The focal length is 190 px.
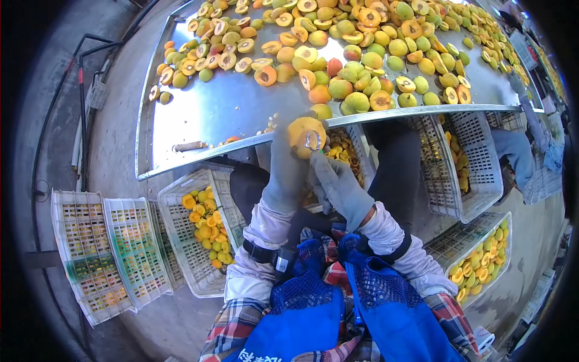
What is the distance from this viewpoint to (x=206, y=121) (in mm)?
518

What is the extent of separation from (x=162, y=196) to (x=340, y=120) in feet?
2.633

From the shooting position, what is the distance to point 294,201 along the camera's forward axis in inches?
12.08

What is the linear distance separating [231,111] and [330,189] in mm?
397

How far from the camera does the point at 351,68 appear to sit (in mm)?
413

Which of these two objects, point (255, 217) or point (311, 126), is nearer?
point (311, 126)

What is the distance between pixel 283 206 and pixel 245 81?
1.401 feet

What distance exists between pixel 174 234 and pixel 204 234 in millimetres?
152

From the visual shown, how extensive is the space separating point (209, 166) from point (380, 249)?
926 millimetres

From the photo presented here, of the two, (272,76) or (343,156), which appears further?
(343,156)

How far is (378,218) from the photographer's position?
0.264 m

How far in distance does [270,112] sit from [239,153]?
50.8 cm

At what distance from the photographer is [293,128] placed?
0.273m

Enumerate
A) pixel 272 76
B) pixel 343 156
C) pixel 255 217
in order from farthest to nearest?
1. pixel 343 156
2. pixel 272 76
3. pixel 255 217

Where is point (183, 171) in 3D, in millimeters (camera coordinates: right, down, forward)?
(-674, -38, 970)

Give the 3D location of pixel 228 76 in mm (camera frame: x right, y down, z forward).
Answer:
(-224, -338, 517)

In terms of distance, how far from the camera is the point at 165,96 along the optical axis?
54.2 cm

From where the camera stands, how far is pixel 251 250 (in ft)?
1.025

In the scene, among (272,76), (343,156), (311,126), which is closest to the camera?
(311,126)

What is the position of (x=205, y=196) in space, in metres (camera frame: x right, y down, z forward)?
(-0.455, 0.092, 0.851)

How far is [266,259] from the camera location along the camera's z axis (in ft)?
1.032

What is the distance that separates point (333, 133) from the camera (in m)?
0.746

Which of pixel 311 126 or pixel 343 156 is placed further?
pixel 343 156
